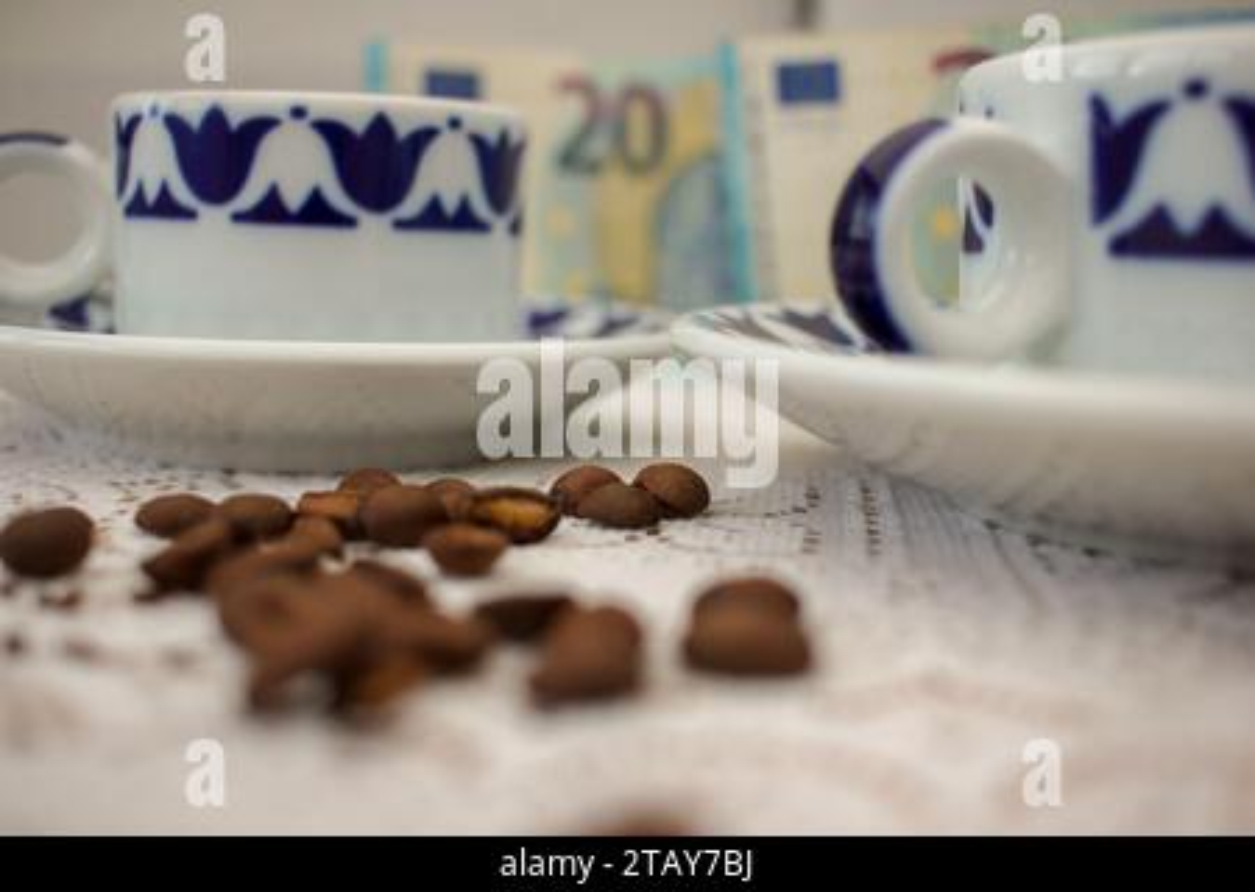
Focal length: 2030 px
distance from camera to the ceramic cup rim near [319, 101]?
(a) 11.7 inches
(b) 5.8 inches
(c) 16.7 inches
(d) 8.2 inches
a
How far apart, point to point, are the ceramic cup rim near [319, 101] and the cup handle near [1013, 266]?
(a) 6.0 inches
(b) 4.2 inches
b
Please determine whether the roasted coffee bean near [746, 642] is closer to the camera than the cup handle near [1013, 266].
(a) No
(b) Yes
b
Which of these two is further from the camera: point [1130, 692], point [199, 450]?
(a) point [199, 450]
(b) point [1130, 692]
a
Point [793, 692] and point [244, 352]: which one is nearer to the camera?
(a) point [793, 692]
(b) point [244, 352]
a
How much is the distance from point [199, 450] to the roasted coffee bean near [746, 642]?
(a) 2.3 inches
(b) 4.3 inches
b
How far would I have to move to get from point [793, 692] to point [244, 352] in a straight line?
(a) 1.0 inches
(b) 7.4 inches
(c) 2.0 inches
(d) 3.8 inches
d
